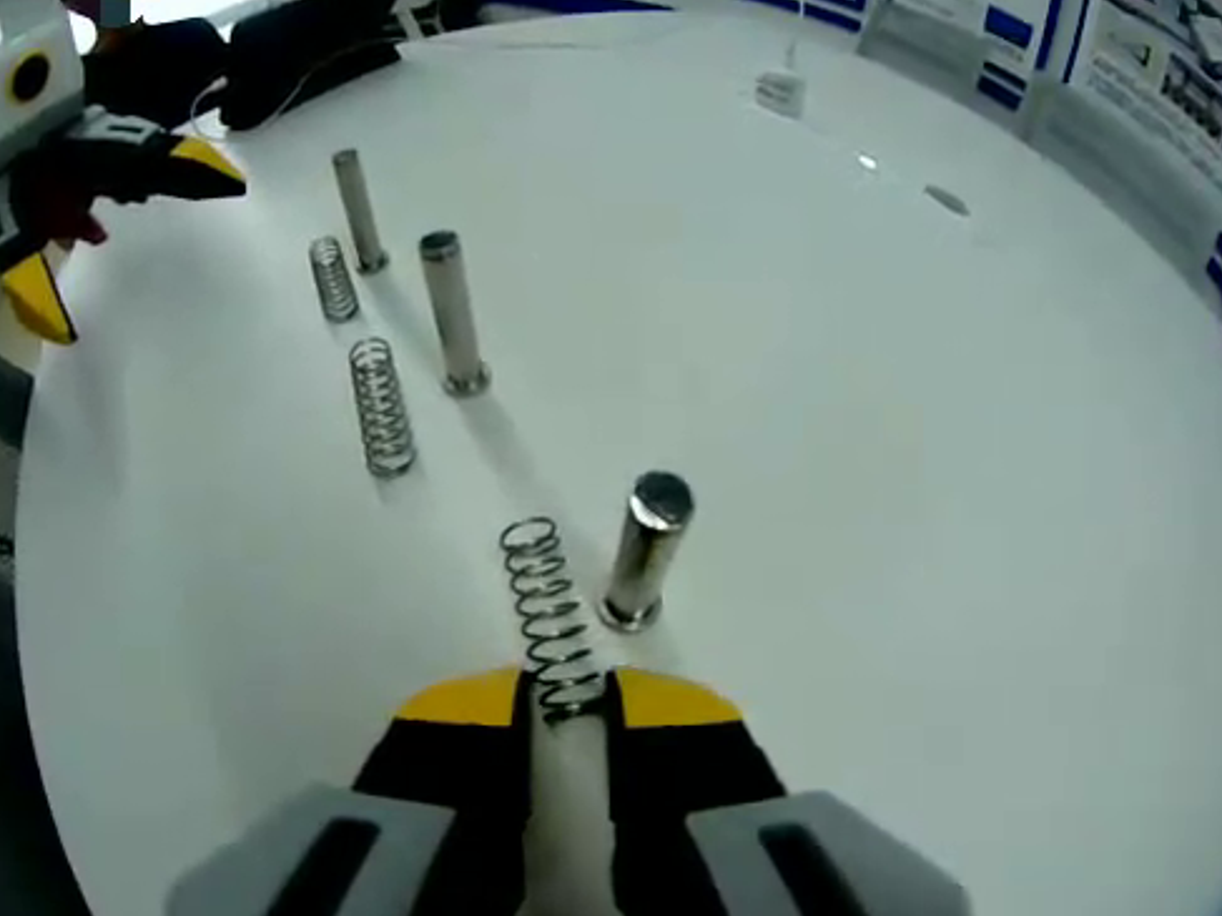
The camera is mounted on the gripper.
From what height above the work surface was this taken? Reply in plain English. The lens's height over the work surface is 13.5 centimetres.
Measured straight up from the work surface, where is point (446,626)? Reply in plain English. Measured up from the work surface, point (446,626) is at 0.0 centimetres.
